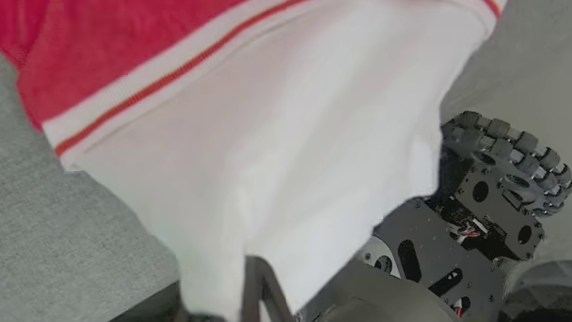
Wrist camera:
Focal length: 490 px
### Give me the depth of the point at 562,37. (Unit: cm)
38.6

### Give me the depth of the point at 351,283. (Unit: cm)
51.3

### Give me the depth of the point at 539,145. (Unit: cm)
60.1

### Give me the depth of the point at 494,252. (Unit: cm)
67.0

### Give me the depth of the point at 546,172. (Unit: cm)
60.8

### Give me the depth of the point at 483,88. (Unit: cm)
36.7

